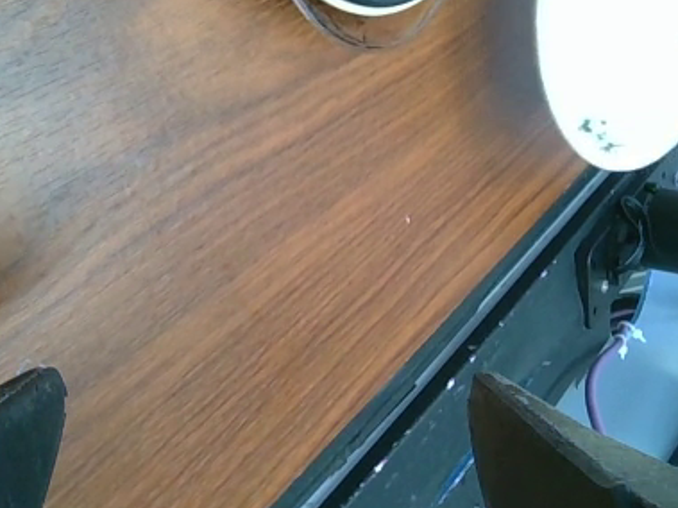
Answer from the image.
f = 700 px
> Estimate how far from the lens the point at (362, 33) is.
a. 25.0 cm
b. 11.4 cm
a
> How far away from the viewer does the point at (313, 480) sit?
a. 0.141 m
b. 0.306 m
b
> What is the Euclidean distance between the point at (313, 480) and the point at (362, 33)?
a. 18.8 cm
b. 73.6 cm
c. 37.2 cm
a
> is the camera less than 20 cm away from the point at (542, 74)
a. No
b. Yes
a
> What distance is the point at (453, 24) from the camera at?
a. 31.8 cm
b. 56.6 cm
a
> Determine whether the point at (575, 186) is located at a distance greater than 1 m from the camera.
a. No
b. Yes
a
